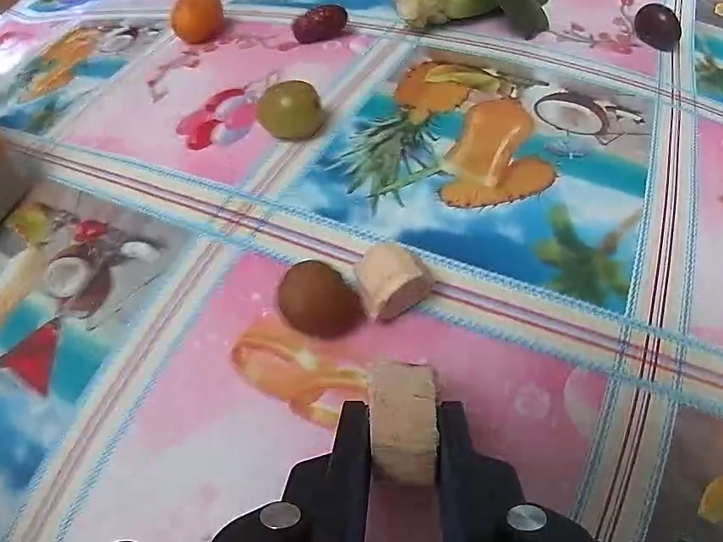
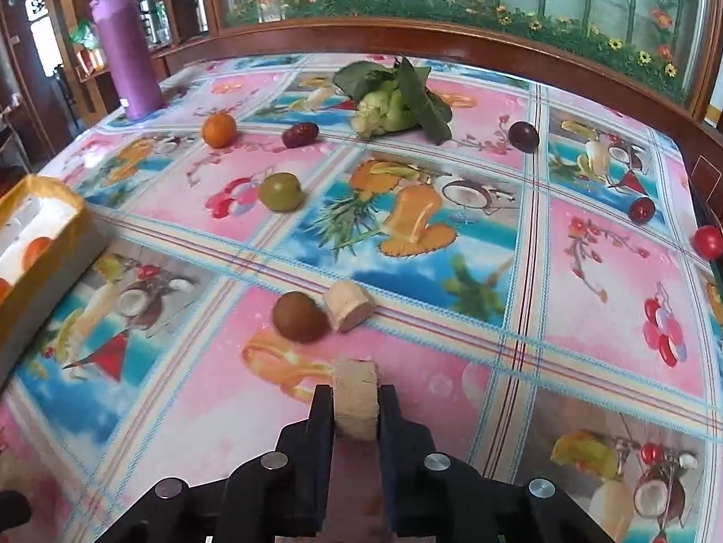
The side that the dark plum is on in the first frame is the right.
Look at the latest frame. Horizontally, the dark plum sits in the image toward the right.
